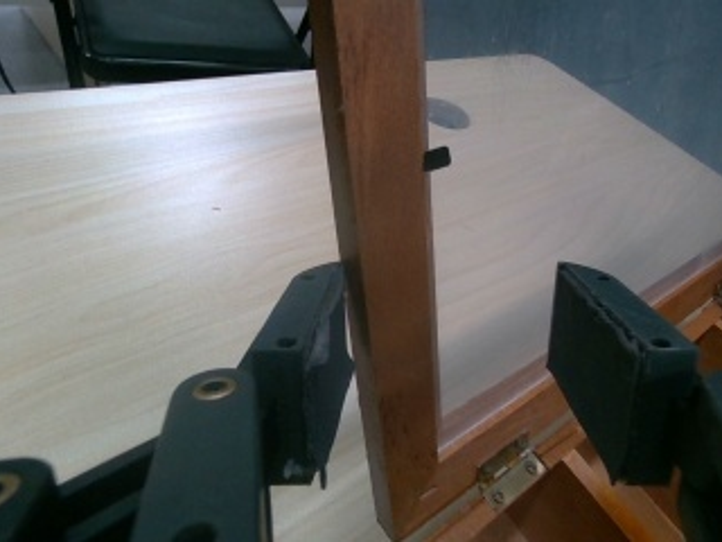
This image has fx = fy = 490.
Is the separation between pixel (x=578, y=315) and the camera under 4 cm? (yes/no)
no
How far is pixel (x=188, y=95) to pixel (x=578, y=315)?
33.0 cm
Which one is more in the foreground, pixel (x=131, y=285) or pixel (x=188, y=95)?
pixel (x=131, y=285)
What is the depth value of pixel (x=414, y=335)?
9.8 cm
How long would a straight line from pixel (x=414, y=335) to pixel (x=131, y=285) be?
17.4 cm
